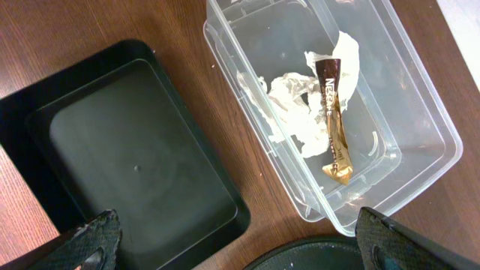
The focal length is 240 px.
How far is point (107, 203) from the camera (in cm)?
30.5
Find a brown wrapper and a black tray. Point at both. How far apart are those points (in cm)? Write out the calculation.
Brown wrapper: at (339, 169), depth ≈ 33.7 cm
Black tray: at (106, 145), depth ≈ 30.9 cm
Difference across the image ≈ 31.0 cm
Depth difference = 33.7 − 30.9 = 2.8 cm
Distance = √(difference across the image² + depth difference²) = √(31.0² + 2.8²) = 31.1 cm
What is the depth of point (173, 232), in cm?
31.7
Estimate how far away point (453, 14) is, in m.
0.404
